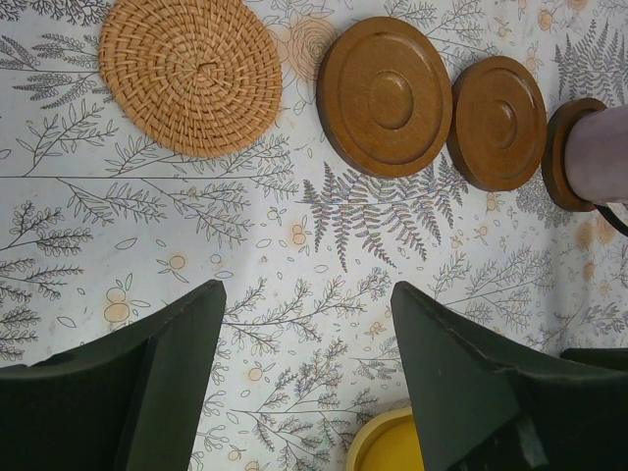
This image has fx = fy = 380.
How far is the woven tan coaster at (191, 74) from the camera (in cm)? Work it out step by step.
Physical size: about 9.9 cm
Opposite edges: (102, 78), (281, 78)
Size in pixels = 281 - 102 = 179 px
Depth = focal length * physical size / size in pixels = 380 * 9.9 / 179 = 21.0 cm
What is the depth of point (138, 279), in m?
0.215
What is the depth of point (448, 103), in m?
0.286
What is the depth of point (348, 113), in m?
0.254
